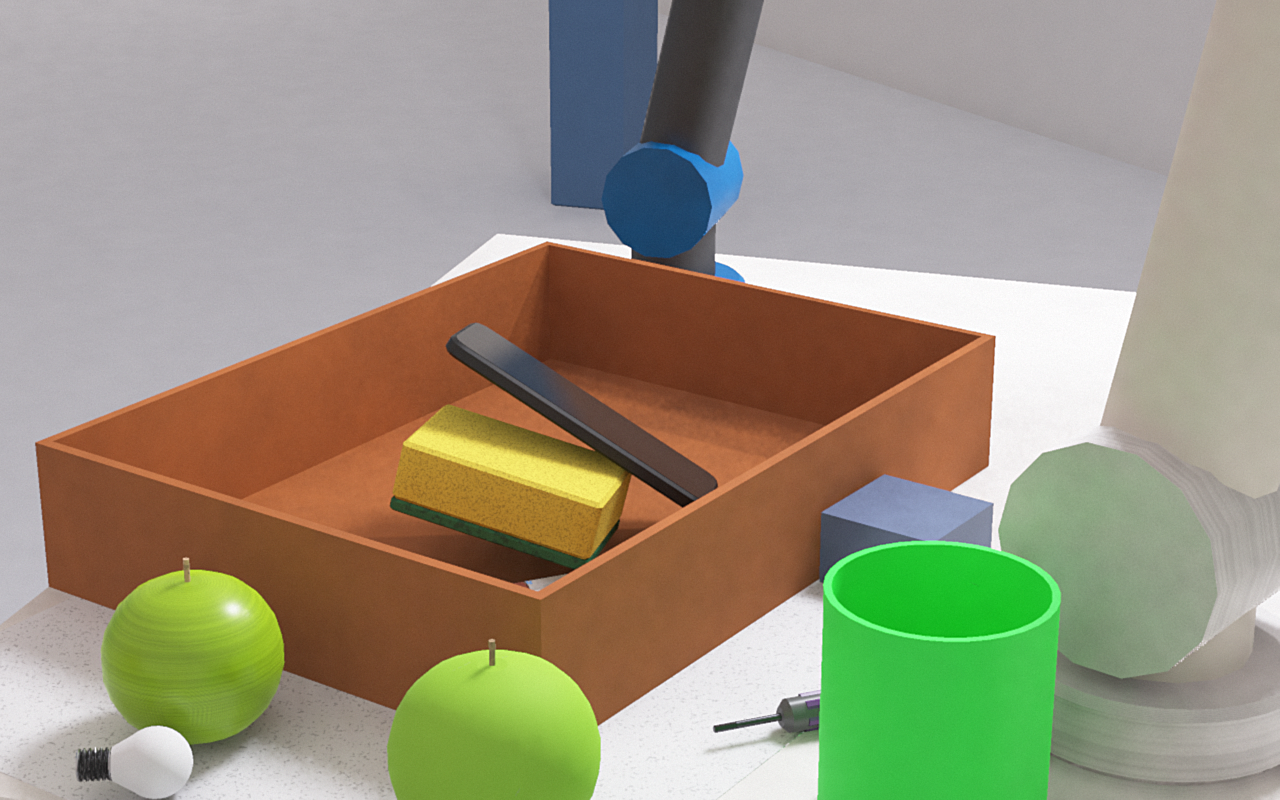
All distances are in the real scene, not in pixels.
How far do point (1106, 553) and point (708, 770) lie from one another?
0.610ft

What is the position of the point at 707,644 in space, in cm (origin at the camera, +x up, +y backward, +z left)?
(-11.1, -109.9, -3.1)

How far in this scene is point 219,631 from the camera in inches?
38.92

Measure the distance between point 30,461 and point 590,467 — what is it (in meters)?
1.966

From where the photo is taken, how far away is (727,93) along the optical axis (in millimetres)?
1449

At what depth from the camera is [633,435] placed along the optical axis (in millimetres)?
1202

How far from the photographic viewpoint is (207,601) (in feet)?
3.266

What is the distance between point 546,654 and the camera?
991mm

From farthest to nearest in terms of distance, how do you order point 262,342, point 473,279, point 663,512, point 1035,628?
point 262,342 > point 473,279 > point 663,512 > point 1035,628

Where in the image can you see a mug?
(937, 687)

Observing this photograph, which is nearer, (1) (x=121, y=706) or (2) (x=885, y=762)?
(2) (x=885, y=762)

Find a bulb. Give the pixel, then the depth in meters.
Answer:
(140, 763), 0.962 meters

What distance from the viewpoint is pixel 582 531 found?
3.711 feet

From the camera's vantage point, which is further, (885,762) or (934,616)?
(934,616)

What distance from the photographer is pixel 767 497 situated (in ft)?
3.663

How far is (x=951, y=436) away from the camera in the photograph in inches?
49.82

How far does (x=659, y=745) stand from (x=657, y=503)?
9.96 inches

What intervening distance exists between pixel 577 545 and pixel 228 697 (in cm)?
20.7

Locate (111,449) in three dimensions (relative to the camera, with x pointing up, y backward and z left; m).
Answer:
(-0.024, -1.175, 0.257)
